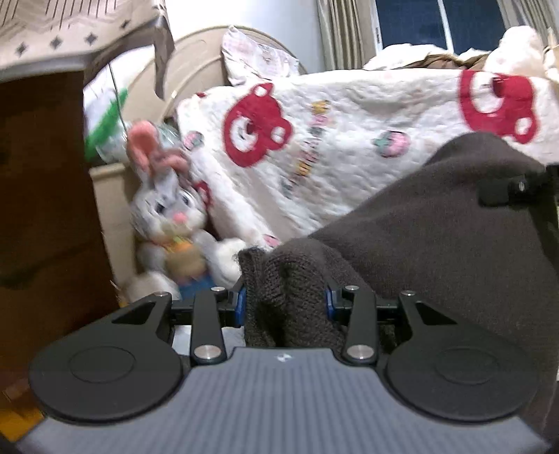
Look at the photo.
Input: I want to know how far pixel <186, 279> is from the camera. (Unit: m) Digits only.
Output: 0.56
Input: Is the camera closer to pixel <287, 10> than to pixel <361, 17>?
Output: Yes
Input: Which of pixel <266, 12> and pixel <309, 90> is at the greater distance from the camera?
Output: pixel <266, 12>
Input: What's the distance to pixel <257, 30> from the camera position in m? Digits only.
Output: 1.20
